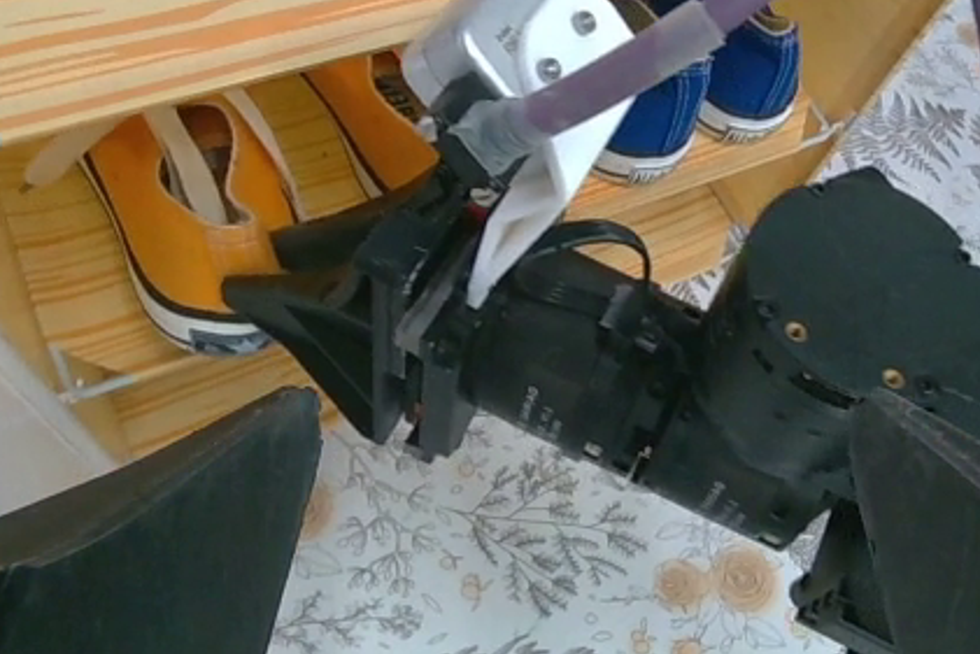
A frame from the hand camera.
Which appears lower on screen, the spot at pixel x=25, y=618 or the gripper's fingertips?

The spot at pixel x=25, y=618.

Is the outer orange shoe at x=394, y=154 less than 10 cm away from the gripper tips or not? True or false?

False.

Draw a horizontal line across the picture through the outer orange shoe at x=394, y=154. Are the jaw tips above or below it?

Below.

